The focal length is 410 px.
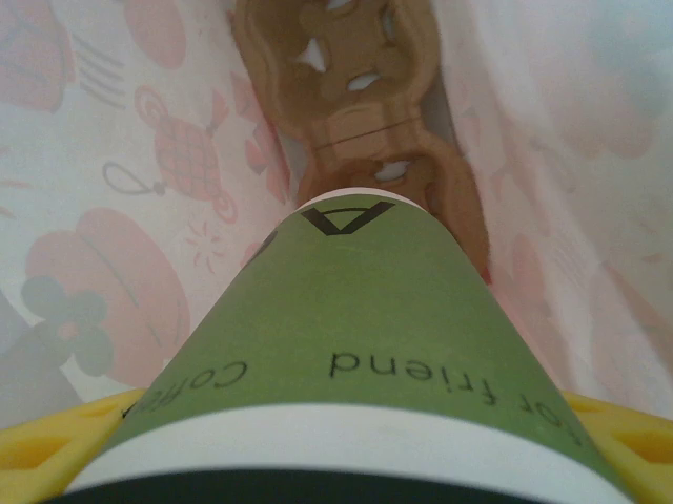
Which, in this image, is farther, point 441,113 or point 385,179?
point 385,179

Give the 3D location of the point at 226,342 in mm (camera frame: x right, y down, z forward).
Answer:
(-16, 14, 64)

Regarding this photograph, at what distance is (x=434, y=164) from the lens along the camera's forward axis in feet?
0.75

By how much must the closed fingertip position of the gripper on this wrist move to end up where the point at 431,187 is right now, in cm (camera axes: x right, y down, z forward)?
(5.9, -7.5, 15.8)

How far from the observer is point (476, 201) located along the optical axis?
0.742ft

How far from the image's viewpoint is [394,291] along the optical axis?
6.9 centimetres

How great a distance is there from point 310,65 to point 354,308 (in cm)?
22.6

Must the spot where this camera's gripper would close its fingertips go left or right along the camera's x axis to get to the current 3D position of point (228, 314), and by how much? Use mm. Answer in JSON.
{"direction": "left", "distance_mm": 19}

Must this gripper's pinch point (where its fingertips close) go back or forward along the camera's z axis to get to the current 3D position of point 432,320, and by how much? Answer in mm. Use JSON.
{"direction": "back", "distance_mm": 28}

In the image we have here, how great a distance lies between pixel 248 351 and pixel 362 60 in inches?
9.02

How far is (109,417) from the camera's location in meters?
0.07

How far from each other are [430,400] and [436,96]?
20.8cm

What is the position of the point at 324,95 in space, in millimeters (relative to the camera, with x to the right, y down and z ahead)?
(-4, -96, 249)

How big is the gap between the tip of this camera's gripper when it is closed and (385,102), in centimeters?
17.6

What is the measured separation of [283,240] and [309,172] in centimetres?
16.3

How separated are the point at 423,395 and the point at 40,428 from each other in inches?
2.60

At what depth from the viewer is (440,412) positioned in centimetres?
4.9

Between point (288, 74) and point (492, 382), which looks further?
point (288, 74)

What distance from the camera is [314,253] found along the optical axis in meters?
0.08

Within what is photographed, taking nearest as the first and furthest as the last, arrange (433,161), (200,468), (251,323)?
(200,468), (251,323), (433,161)

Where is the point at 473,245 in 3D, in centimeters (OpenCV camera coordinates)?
(8.0, -0.5, 23.3)

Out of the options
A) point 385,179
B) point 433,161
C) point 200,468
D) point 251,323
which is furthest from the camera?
point 385,179

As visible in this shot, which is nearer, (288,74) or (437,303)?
(437,303)

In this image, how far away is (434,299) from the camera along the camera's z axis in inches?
2.73

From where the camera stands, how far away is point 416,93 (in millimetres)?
216

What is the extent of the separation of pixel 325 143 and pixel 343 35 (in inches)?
2.65

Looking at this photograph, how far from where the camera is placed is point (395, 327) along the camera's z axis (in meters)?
0.06
